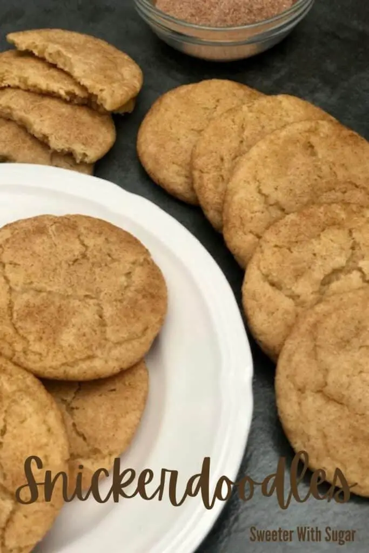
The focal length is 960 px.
(1) How long is it, the broken cookie half at (86, 64)? (Unit: inches) Tell me briefly.
Solution: About 2.9 inches, I think.
